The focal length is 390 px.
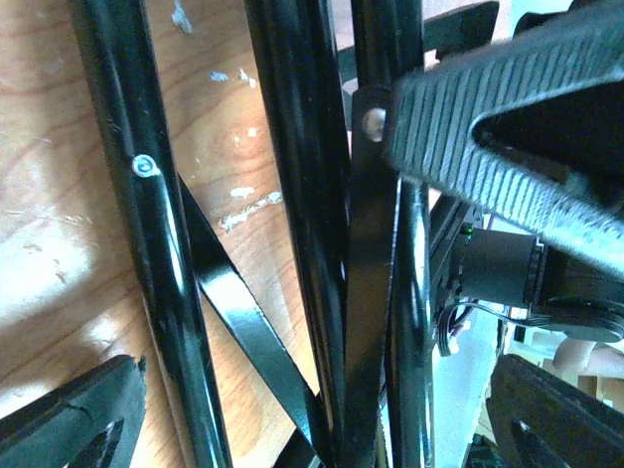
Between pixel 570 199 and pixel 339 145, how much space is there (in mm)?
48

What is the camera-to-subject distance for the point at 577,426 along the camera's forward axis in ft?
0.21

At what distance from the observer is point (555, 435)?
6.9cm

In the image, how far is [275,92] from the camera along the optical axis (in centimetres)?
8.2

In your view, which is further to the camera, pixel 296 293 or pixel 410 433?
pixel 296 293

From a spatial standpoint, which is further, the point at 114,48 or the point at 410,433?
the point at 410,433

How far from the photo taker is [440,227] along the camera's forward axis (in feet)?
0.99

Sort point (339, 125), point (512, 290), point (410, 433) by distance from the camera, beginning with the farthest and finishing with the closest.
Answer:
point (512, 290)
point (410, 433)
point (339, 125)

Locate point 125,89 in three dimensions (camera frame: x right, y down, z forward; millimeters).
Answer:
(-36, -28, 75)

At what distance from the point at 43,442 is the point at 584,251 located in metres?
0.11

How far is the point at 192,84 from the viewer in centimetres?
10.6

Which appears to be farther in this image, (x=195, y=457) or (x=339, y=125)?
(x=195, y=457)

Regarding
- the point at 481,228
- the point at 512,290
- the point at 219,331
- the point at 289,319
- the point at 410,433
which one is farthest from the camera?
the point at 481,228

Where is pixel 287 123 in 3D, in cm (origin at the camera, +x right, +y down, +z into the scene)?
(-0.5, -2.4, 8.4)

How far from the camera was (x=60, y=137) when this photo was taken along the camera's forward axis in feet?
0.26

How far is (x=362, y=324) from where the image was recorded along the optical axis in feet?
0.30

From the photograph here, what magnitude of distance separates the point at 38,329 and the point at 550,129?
11.8 centimetres

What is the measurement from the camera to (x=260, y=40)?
7.9 centimetres

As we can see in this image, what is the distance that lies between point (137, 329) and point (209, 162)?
5.1cm

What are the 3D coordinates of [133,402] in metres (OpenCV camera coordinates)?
(-0.042, 0.039, 0.090)

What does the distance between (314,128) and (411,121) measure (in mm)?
22

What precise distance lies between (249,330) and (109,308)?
0.125ft

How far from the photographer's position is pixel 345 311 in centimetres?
9.7
